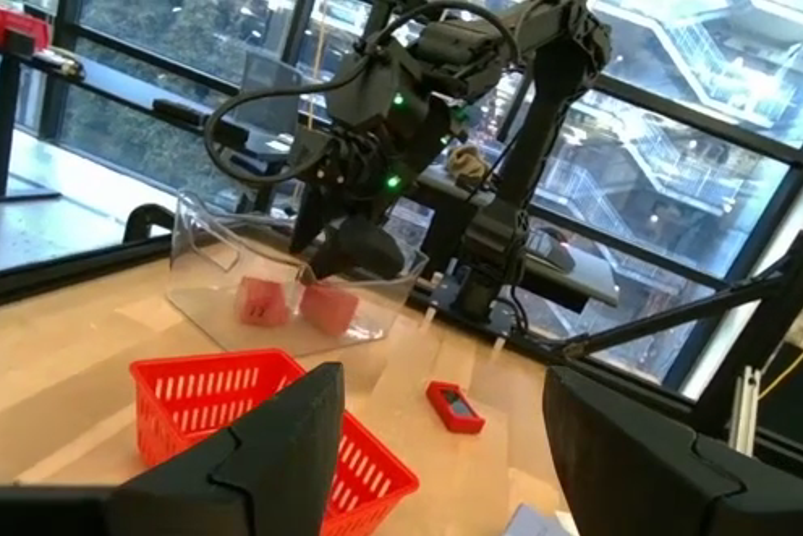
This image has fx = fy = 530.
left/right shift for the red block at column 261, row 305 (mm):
133 left
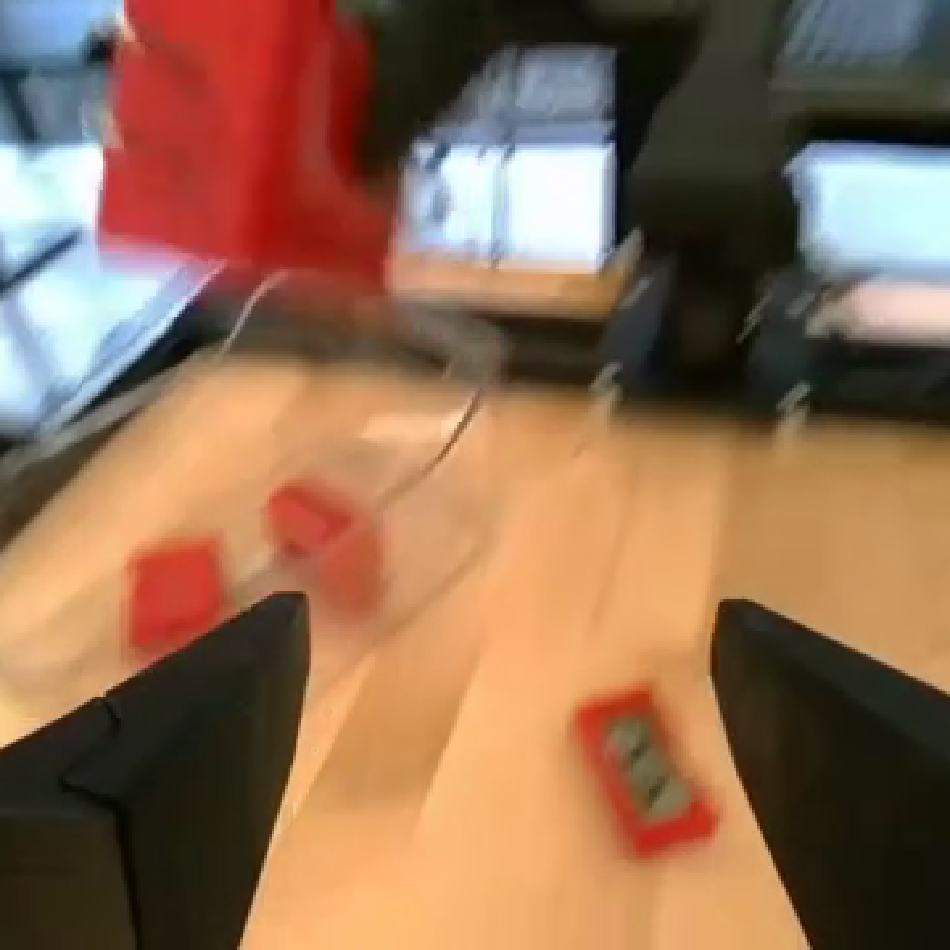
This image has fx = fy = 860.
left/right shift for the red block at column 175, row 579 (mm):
132 left
